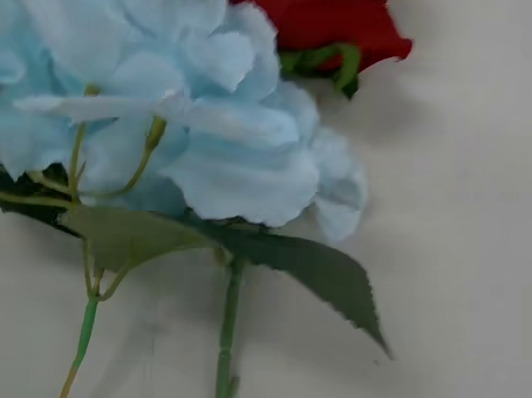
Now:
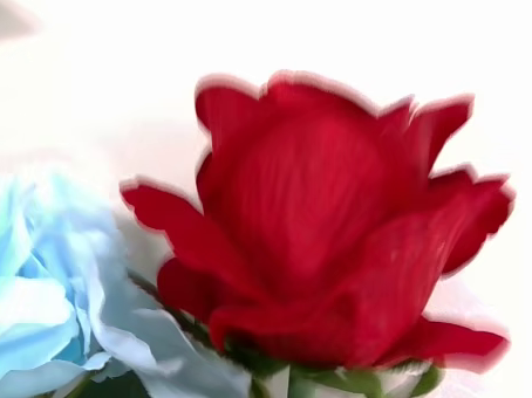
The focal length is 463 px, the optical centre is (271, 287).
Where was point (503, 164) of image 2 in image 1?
out of view
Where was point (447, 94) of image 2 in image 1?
out of view
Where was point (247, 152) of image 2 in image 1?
out of view
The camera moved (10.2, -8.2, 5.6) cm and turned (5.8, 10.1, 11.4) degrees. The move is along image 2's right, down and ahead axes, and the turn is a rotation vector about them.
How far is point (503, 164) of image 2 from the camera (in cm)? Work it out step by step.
Same point in image 1: out of view, so can't triangulate
Estimated depth ≈ 15.4 cm
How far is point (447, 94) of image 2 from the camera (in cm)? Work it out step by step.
Same point in image 1: out of view, so can't triangulate
Estimated depth ≈ 15.6 cm
